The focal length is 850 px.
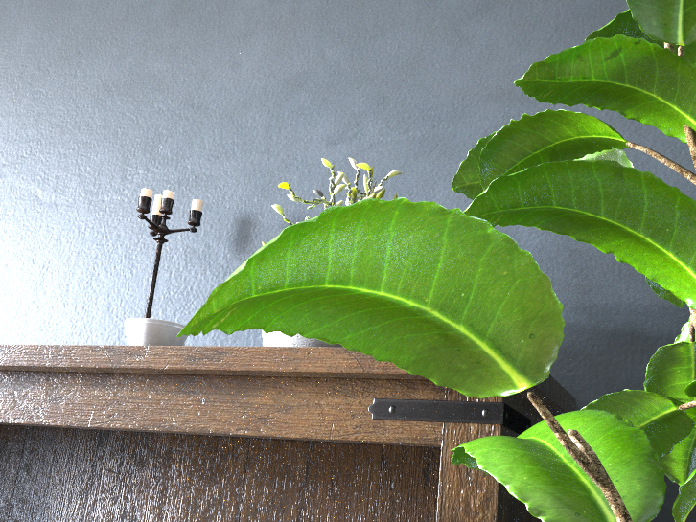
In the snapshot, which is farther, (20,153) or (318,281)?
(20,153)

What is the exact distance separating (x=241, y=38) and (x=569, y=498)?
179cm

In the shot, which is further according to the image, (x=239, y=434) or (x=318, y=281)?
(x=239, y=434)

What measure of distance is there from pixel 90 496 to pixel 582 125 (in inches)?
54.8

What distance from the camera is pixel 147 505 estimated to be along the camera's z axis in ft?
6.00

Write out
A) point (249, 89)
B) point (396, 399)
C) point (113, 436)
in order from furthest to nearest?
point (249, 89) > point (113, 436) > point (396, 399)

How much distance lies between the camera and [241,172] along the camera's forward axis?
206 cm

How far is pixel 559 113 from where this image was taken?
1008 millimetres

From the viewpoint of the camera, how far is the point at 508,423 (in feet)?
4.01

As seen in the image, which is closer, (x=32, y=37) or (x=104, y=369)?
(x=104, y=369)

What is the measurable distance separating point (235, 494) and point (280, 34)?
1.11m

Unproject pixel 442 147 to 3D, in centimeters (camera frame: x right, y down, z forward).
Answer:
(21, -25, 185)

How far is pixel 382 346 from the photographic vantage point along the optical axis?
60 centimetres

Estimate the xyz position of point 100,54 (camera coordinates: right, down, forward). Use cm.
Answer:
(-68, -57, 238)

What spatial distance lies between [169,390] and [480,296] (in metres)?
0.98

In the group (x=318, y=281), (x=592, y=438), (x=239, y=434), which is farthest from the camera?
(x=239, y=434)

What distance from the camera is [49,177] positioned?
7.57 feet

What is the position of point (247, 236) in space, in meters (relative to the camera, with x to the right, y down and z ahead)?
(-0.23, -0.06, 1.99)

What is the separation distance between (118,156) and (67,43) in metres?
0.45

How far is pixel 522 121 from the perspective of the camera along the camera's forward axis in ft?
3.41

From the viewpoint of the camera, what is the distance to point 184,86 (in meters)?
2.22

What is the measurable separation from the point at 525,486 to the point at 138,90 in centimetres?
188

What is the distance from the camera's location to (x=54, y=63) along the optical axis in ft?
8.00
